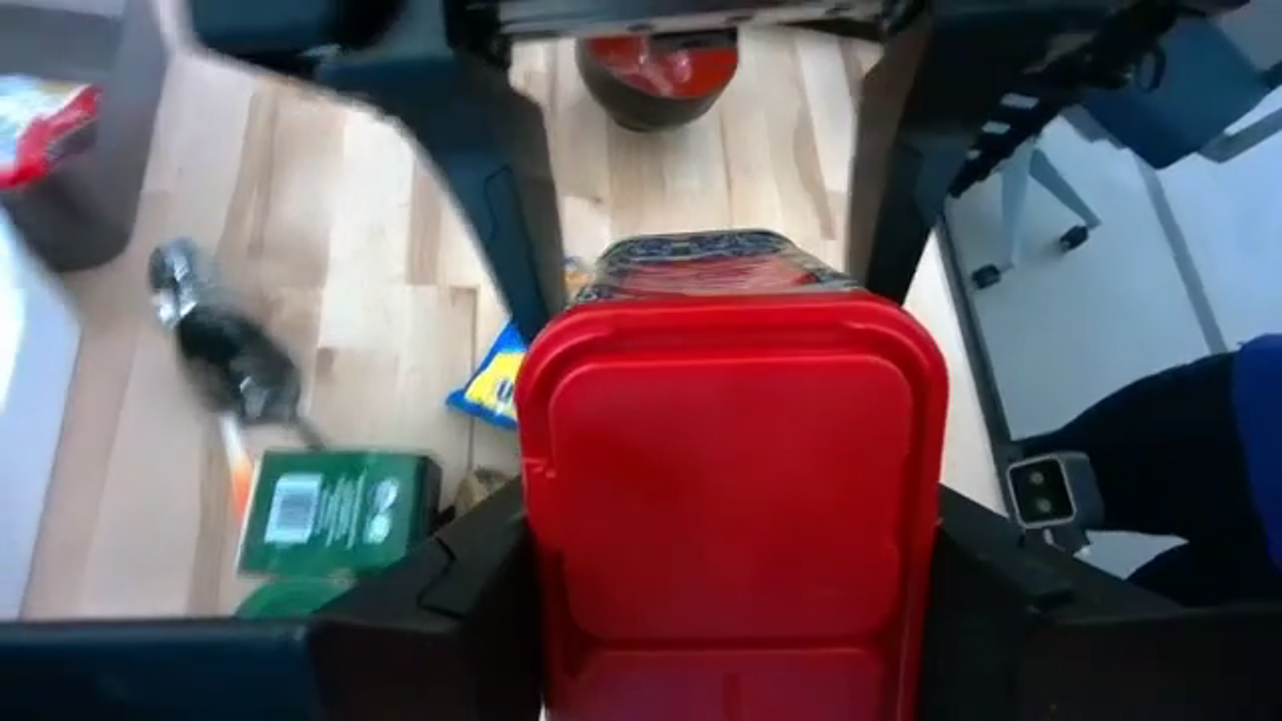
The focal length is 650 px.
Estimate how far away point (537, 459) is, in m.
0.072
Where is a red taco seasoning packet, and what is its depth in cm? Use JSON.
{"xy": [47, 107], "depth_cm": 31.1}
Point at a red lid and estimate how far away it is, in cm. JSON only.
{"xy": [732, 417], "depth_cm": 6.9}
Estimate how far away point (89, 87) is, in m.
0.346
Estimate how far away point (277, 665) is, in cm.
3.6
